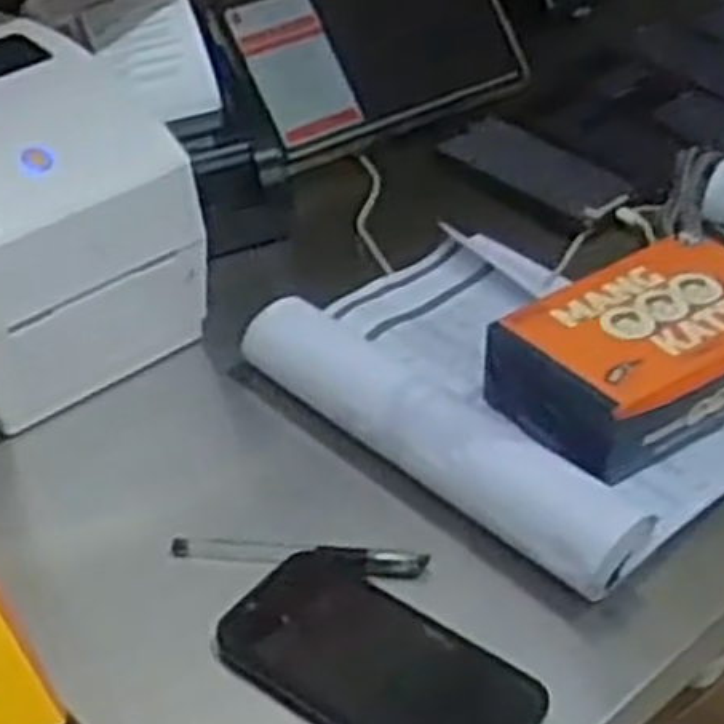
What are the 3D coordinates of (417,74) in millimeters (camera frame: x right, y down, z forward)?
(51, -252, 1164)

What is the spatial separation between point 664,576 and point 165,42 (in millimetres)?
547

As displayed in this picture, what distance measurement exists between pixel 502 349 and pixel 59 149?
0.970 ft

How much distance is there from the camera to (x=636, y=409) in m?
0.727

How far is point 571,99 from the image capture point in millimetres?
1247

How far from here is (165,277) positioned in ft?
2.769

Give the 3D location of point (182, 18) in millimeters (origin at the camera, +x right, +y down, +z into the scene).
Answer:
(-135, -258, 1008)

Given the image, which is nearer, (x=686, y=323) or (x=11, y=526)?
(x=686, y=323)

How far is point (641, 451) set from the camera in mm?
739

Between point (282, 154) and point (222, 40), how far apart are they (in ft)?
0.329

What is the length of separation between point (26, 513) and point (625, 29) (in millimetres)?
911

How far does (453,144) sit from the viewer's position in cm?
108.8

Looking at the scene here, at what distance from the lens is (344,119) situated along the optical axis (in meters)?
1.081

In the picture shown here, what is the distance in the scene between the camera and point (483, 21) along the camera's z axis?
1149mm

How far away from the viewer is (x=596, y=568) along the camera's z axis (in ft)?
2.235

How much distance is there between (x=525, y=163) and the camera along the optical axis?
3.487ft

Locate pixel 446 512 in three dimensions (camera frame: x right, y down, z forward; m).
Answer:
(0.051, 0.091, 0.763)

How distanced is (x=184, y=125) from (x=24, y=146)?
0.637 ft

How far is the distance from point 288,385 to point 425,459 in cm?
12.6
